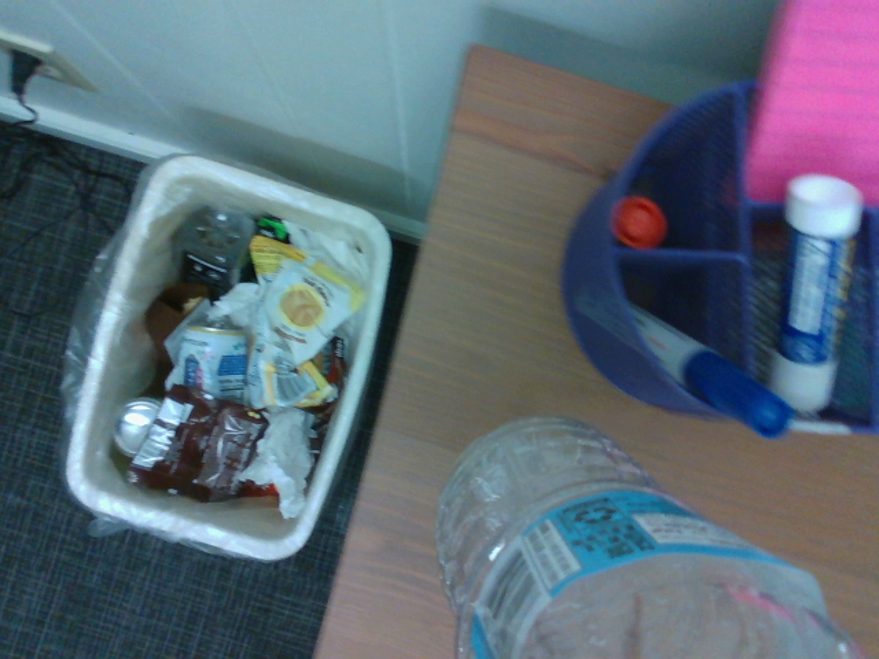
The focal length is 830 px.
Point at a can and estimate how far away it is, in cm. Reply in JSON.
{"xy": [139, 415], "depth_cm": 73.2}
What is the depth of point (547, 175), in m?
0.37
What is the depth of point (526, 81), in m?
0.37
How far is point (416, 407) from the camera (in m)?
0.36
